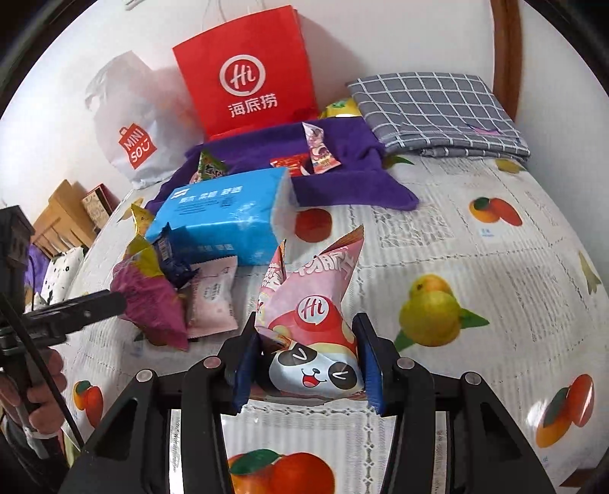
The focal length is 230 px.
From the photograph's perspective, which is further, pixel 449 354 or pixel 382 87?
pixel 382 87

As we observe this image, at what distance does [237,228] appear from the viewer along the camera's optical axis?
19.0 centimetres

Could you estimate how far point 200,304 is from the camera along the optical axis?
18.6cm

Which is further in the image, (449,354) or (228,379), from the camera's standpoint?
(449,354)

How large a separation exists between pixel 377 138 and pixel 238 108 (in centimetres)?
26.2

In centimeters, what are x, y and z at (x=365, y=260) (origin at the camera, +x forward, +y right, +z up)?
(20.8, 5.0, -0.2)

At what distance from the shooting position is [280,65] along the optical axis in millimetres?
294

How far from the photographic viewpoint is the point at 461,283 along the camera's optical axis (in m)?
0.172

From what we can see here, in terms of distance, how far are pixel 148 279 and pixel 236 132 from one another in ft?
1.156

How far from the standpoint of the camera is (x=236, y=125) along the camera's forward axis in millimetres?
390

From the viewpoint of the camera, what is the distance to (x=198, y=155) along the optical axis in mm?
399

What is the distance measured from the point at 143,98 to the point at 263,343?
1.616 ft

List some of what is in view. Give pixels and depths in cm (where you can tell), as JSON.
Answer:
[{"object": "white MINISO bag", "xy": [129, 133], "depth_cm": 33.1}, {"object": "wooden bedside table", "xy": [65, 217]}, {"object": "red paper bag", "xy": [247, 80], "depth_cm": 31.3}, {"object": "fruit-print bedspread", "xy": [476, 266], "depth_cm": 17.8}, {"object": "pink panda snack bag", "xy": [310, 323], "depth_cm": 8.9}, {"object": "folded grey checked cloth", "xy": [438, 110], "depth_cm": 32.6}]

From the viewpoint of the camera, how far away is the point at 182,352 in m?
0.174

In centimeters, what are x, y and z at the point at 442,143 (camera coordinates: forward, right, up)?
(27.9, 19.9, 17.3)

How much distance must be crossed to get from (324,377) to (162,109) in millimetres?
513

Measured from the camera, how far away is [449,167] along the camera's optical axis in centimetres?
28.3

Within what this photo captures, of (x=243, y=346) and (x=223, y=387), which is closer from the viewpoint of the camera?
(x=223, y=387)
